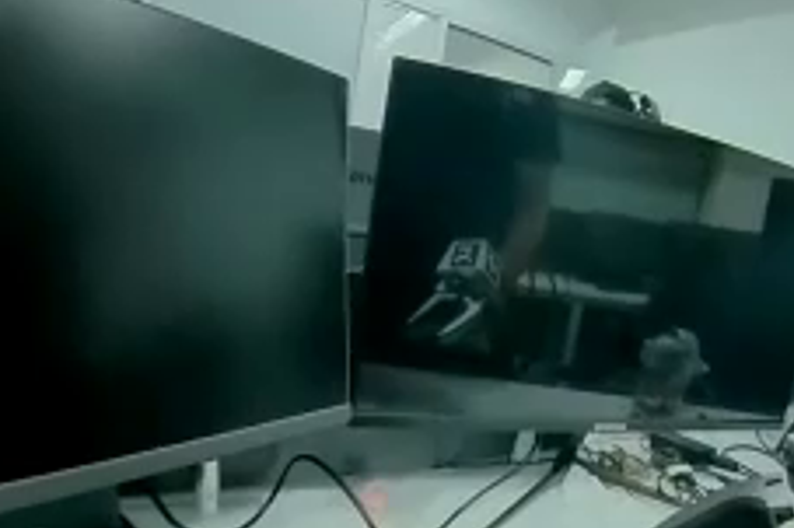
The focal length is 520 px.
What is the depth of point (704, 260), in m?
0.607
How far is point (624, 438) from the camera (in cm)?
82.9
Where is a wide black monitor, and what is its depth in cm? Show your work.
Pixel: (568, 267)
Edge pixels: (570, 428), (615, 113)
Size in the image = sqrt((615 - 570)**2 + (428 - 113)**2) = 318 px
Actual size ~ 35.8 cm
Depth = focal length * actual size / size in the image = 520 * 35.8 / 318 = 58.5 cm
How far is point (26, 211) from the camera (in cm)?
24.8
